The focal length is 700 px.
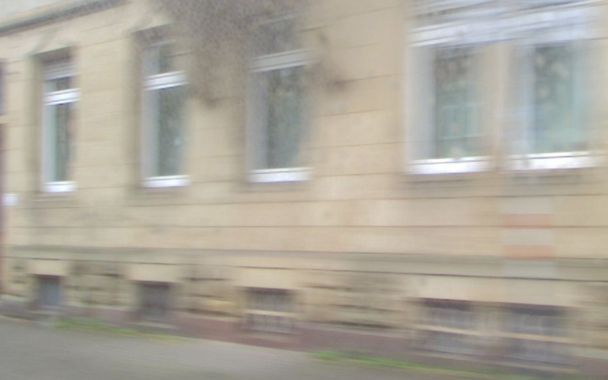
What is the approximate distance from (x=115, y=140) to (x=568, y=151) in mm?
6345

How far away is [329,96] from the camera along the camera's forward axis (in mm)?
7841

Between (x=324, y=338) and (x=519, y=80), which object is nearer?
(x=519, y=80)

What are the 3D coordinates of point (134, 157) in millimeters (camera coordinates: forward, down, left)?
(10049, -420, 2274)

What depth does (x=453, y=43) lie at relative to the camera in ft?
14.3

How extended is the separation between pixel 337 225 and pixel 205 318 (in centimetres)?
225

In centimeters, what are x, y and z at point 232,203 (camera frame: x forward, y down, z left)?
(874, 16, 84)

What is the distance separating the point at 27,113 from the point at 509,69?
26.3 feet

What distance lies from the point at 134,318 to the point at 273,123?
3.17m

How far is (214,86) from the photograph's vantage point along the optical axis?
890 cm

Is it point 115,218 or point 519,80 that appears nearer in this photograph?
point 519,80

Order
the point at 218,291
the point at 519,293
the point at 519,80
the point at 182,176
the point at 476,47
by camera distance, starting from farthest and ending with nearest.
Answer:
1. the point at 182,176
2. the point at 218,291
3. the point at 519,80
4. the point at 519,293
5. the point at 476,47

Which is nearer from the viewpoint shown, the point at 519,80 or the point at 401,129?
the point at 519,80

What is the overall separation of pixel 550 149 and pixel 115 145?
6.15 metres

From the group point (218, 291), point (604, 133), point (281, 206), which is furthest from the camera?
point (218, 291)

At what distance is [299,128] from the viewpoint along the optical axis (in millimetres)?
8943

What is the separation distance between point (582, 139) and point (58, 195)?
7802 mm

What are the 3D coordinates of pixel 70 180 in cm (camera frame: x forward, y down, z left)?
(1133, -13, 351)

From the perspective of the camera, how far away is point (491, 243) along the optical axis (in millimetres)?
6531

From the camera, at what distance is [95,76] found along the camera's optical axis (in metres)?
10.6

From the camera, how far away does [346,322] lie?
7.45 metres

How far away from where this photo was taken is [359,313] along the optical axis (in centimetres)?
739

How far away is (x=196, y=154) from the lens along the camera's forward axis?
9202 mm
